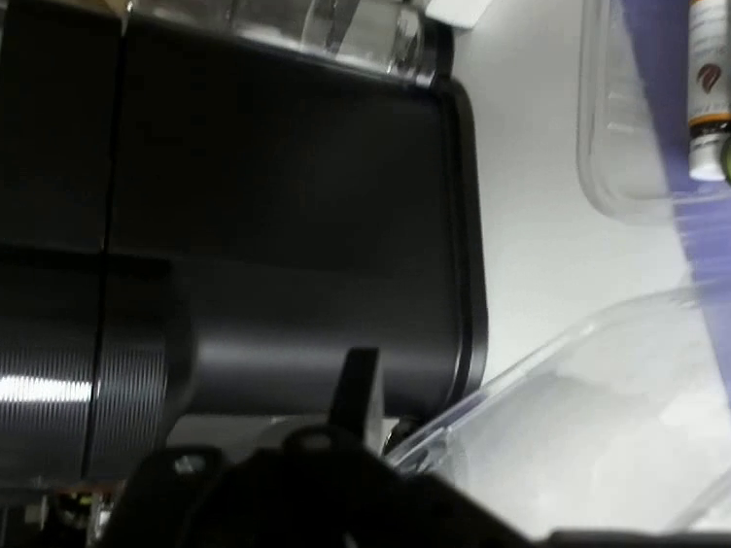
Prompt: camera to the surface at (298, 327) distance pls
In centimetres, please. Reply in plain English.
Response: 42.3cm or so.

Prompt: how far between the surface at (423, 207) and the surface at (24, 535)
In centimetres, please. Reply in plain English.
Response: They're about 233.9cm apart.

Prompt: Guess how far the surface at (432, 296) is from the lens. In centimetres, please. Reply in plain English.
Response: Maybe 46.4cm.

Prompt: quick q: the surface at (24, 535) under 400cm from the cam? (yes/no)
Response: yes

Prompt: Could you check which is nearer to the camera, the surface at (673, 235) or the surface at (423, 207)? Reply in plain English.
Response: the surface at (673, 235)

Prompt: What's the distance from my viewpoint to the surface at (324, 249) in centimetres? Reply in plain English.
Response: I'd estimate 45.0cm.

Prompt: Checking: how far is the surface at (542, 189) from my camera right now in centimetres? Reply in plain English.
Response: I'd say 42.6cm.

